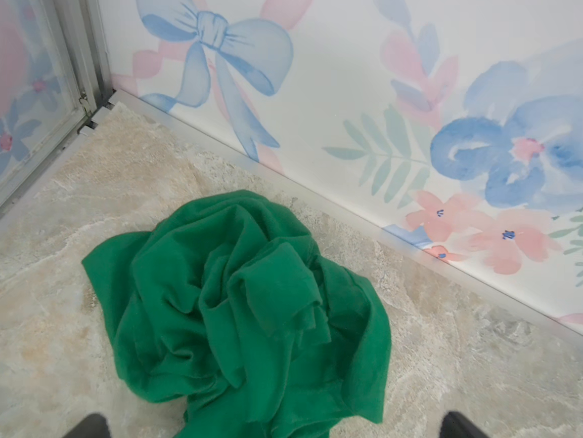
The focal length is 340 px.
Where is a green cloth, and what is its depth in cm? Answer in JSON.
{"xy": [247, 325], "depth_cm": 19.5}
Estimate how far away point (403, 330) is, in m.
0.324
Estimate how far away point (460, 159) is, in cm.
29.1
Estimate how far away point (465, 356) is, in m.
0.330
